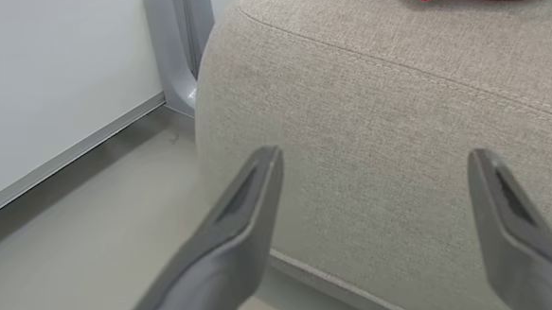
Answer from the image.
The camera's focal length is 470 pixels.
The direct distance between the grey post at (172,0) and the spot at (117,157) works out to 0.241 meters.
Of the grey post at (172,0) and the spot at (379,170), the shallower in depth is the spot at (379,170).
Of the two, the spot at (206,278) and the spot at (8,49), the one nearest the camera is the spot at (206,278).
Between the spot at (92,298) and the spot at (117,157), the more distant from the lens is the spot at (117,157).
